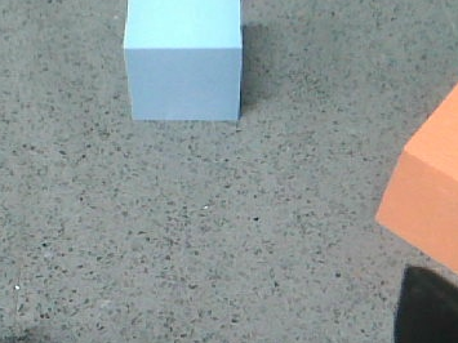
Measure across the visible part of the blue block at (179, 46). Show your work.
Real span ≈ 6.0 cm
Edge pixels: (124, 46), (241, 46)
Span in the image = 241 − 124 = 117 px
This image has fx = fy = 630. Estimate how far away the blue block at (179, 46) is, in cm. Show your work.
Depth = focal length × real span / span in the image = 630 × 6.0 / 117 = 32.3 cm
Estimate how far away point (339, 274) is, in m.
0.309
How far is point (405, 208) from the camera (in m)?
0.301
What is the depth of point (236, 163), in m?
0.350
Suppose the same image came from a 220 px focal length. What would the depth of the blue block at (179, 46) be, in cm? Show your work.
Depth = focal length × real span / span in the image = 220 × 6.0 / 117 = 11.3 cm
